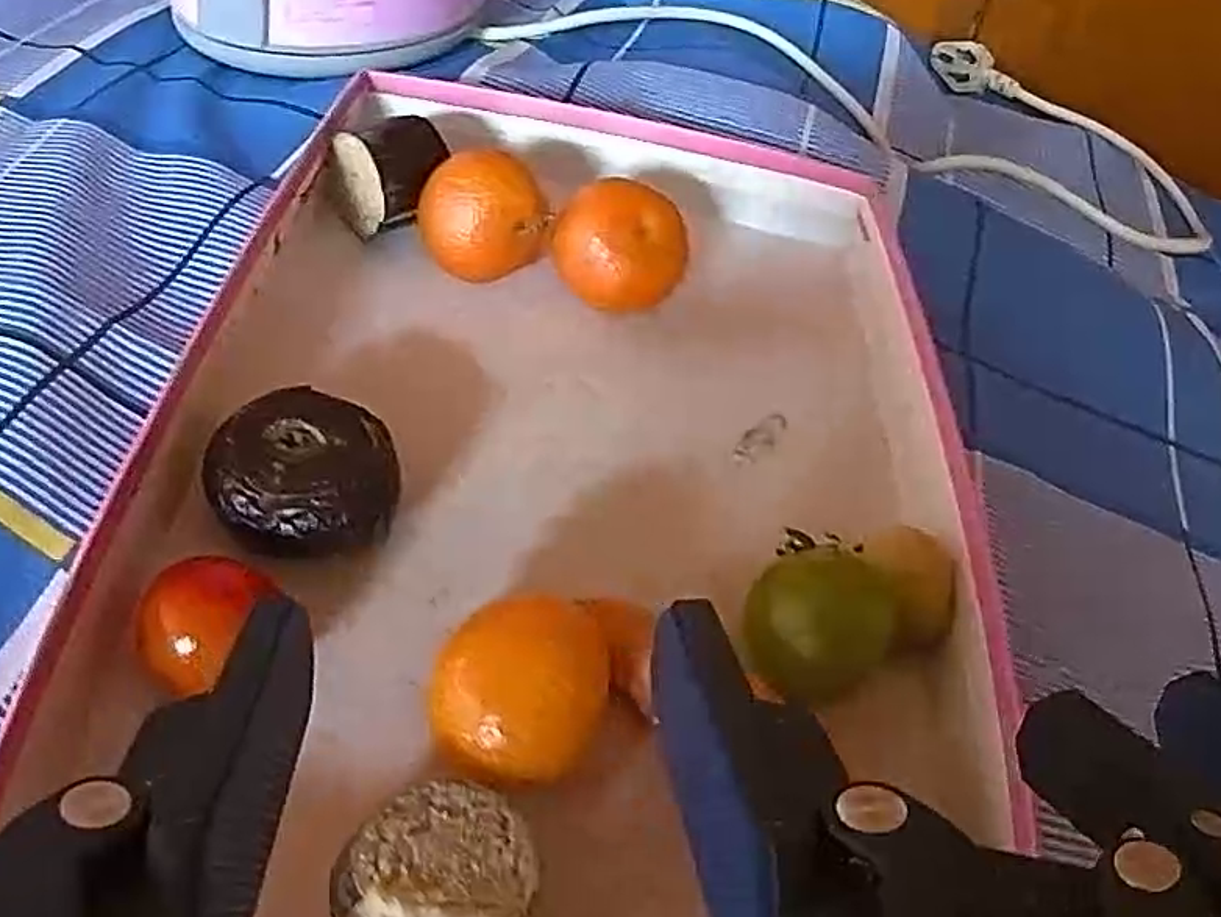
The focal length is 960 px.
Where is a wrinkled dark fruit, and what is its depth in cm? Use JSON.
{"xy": [303, 469], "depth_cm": 20.0}
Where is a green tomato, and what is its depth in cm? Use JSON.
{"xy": [818, 625], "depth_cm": 18.5}
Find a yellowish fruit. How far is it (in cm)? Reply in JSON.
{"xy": [917, 586], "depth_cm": 20.0}
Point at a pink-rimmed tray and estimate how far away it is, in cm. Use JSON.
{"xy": [920, 375], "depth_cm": 25.0}
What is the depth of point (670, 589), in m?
0.217
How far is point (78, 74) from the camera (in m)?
0.366
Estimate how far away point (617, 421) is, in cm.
25.5
